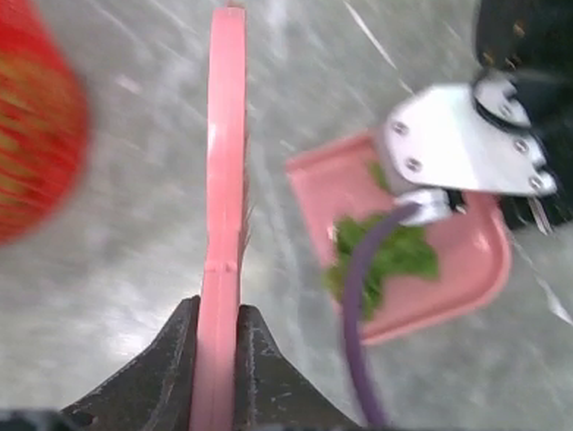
Input: Which one is farther, camera-wise: the spot at (x=393, y=170) or the scraper at pixel (x=223, y=172)?
Output: spot at (x=393, y=170)
Input: Depth estimate for the dustpan at pixel (x=444, y=286), please. (Unit: millimeters) Leave out the unit.
Output: 416
Input: I'd like the distance from the camera to the spot at (x=71, y=323). (Unit: millimeters) Leave out the unit.
Output: 422
Input: At what distance from the camera does the spot at (x=15, y=72) appear? (Unit: millimeters) Leave out the unit.
Output: 295
Input: What is the depth value of the spot at (x=411, y=123)? (Unit: millimeters) Leave out the unit.
Output: 287
Input: Compute the depth of the spot at (x=321, y=358) in camera coordinates. (Unit: millimeters) Leave out the unit.
Output: 413
Input: i need the depth for the spot at (x=69, y=195)
(Unit: millimeters) Leave out the unit.
Output: 440
Input: Need depth of the spot at (x=82, y=271) from the camera. (Unit: millimeters) Leave out the unit.
Output: 428
